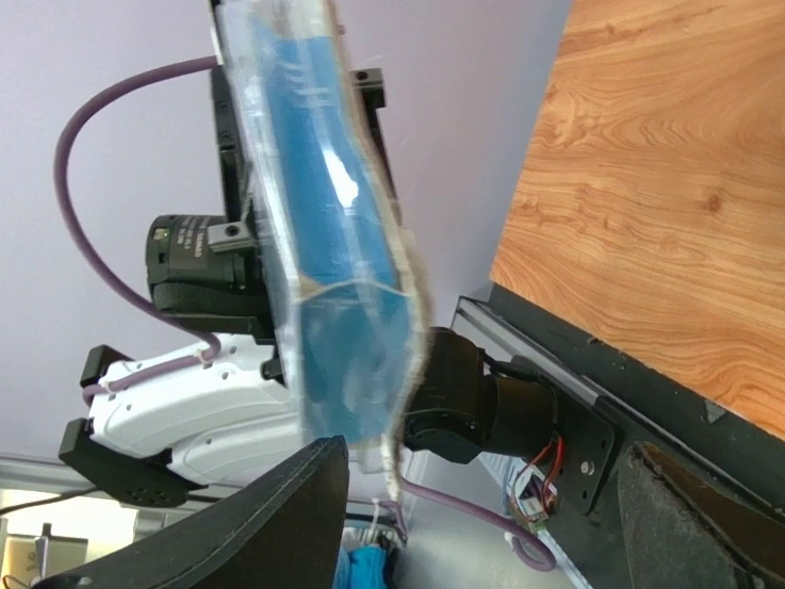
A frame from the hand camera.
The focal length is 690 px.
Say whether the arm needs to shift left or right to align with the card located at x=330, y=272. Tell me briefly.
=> Easy: left.
